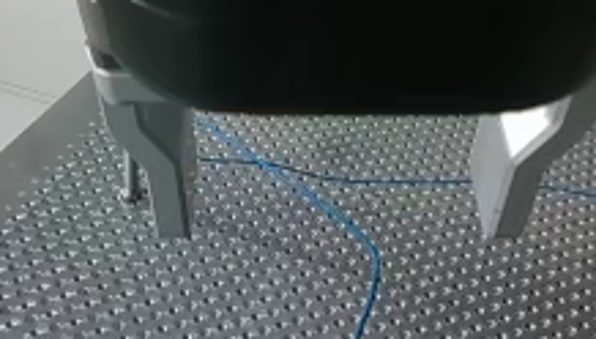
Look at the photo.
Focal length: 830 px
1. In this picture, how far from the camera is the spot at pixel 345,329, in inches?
24.8 in
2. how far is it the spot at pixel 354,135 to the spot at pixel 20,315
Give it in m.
0.379 m
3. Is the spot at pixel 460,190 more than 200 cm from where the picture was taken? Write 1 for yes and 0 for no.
0
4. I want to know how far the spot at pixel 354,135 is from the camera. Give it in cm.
83.8 cm
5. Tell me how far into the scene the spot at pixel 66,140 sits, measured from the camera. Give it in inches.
30.4 in
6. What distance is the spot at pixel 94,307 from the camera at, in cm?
61.6 cm
